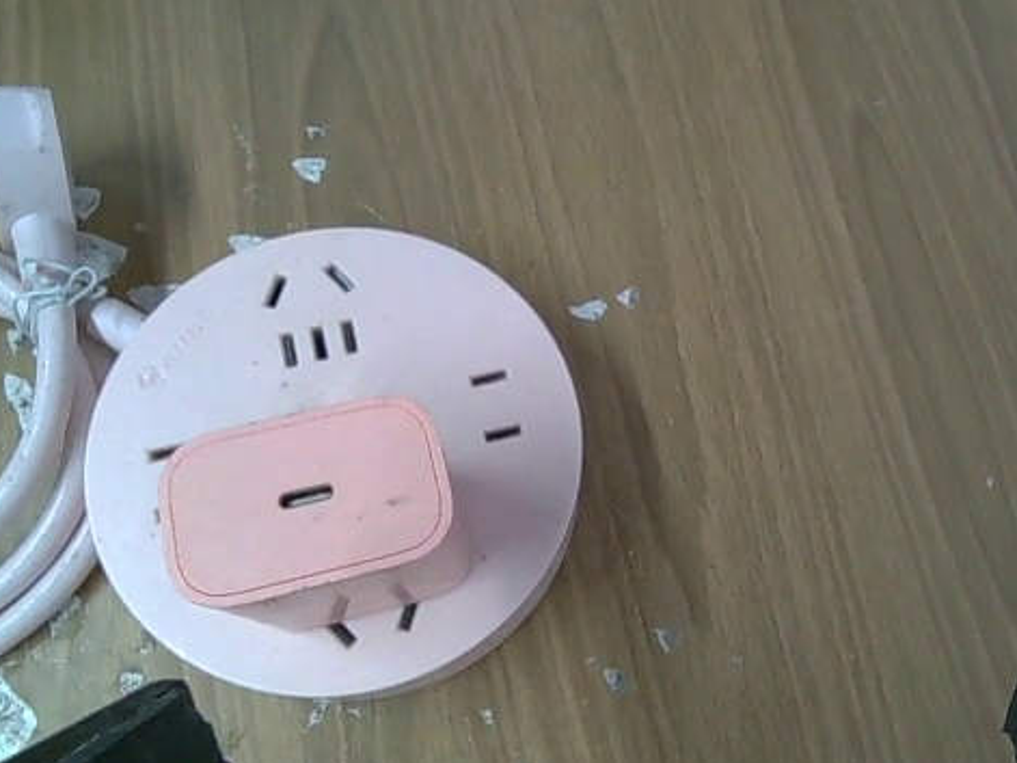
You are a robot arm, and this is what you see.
Which direction, left or right, would you tug the plug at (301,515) to get it farther from the middle of the image?
left

Reading the image from its top edge downward, does the plug come after the socket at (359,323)?
yes

Does dragging the plug rightward take it away from the middle of the image?
no

